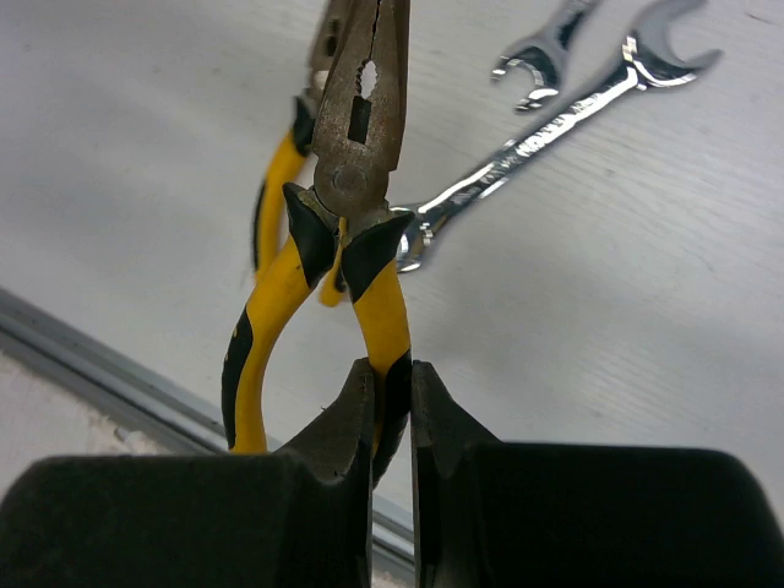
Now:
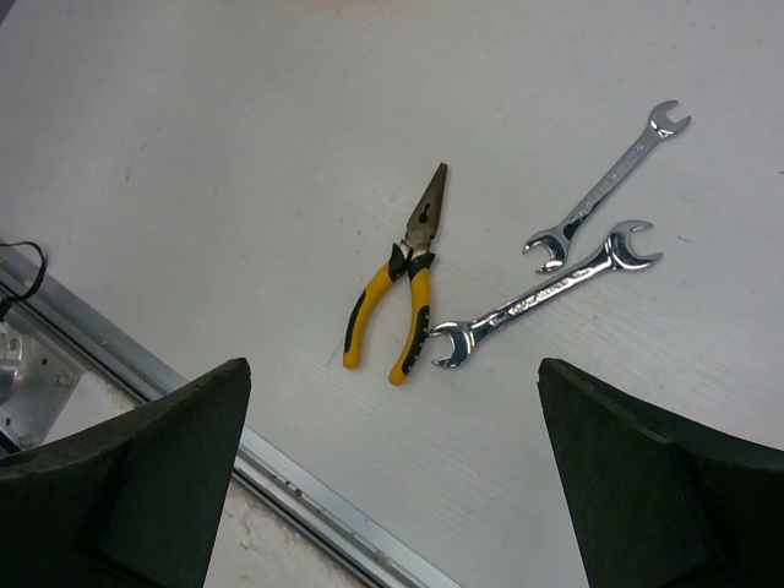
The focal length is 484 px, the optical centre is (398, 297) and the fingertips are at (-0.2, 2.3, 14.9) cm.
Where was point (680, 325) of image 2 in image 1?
[744, 169]
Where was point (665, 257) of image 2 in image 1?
[726, 57]
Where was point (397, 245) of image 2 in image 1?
[301, 100]
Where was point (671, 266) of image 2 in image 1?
[736, 71]
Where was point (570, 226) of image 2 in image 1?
[566, 26]
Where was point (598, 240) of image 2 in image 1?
[612, 44]
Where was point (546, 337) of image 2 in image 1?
[538, 212]
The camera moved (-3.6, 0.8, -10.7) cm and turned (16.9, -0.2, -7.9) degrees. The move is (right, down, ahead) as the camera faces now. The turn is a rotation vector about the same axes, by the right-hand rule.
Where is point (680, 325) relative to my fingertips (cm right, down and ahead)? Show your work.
In image 1: (744, 169)
Lens distortion: small
With the camera's turn undone = (744, 169) rotated by (-16.9, 0.2, 7.9) degrees = (744, 362)
Parallax in x = 744 − 680 = 64 px
Pixels from centre = 744 − 398 = 346 px
Depth = (focal length × move right − pixels from centre × move ahead) / parallax = (484 × (-3.6) − 346 × (-10.7)) / 64 = (-1742.4 − (-3702.2)) / 64 = 1959.8 / 64 = 30.6 cm
Right of the camera ≈ 18.1 cm
Down from the camera ≈ 1.8 cm
Offset = (right, down, depth) − fingertips = (18.1, 1.8, 30.6) − (-0.2, 2.3, 14.9) = (18.3, -0.5, 15.7) cm
Between the fingers? no
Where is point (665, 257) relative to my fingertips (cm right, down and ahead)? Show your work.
In image 1: (726, 57)
Lens distortion: small
With the camera's turn undone = (726, 57) rotated by (-16.9, 0.2, 7.9) degrees = (720, 258)
Parallax in x = 720 − 665 = 55 px
Pixels from centre = 720 − 398 = 322 px
Depth = (focal length × move right − pixels from centre × move ahead) / parallax = (484 × (-3.6) − 322 × (-10.7)) / 55 = (-1742.4 − (-3445.4)) / 55 = 1703 / 55 = 31.0 cm
Right of the camera ≈ 17.3 cm
Down from the camera ≈ -2.6 cm
Offset = (right, down, depth) − fingertips = (17.3, -2.6, 31.0) − (-0.2, 2.3, 14.9) = (17.5, -4.9, 16.1) cm
Between the fingers? no
